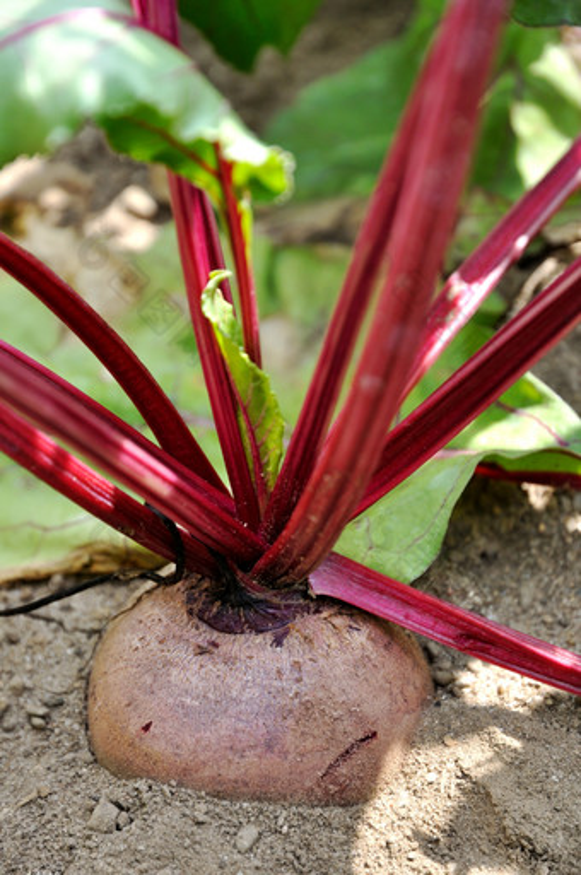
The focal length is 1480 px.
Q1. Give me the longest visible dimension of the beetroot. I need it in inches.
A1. about 3.5 in

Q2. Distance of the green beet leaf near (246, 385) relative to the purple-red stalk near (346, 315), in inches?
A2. about 1.6 in

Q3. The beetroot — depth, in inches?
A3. about 15.3 in

